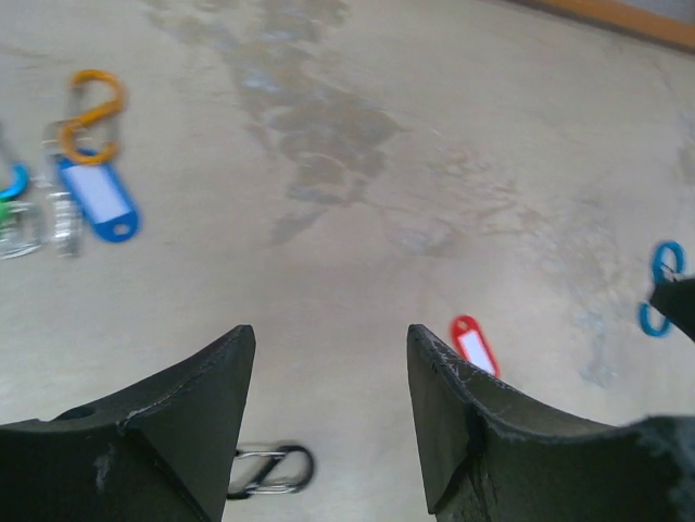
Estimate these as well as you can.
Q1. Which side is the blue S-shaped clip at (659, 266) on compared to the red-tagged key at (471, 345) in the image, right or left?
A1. right

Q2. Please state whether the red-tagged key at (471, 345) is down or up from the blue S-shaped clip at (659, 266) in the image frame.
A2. down

